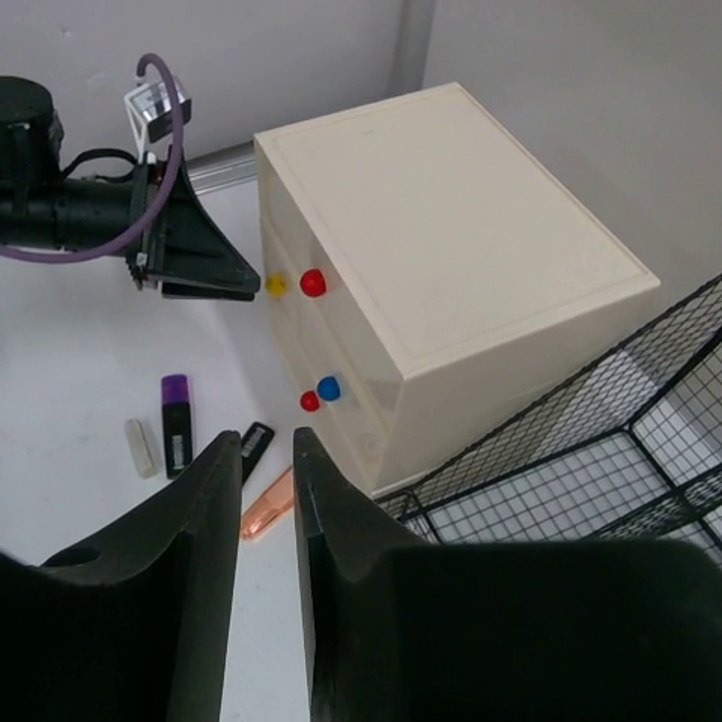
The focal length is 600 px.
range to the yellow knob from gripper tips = 37 centimetres.
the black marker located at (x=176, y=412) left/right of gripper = Left.
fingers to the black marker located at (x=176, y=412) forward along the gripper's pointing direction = 24 centimetres.
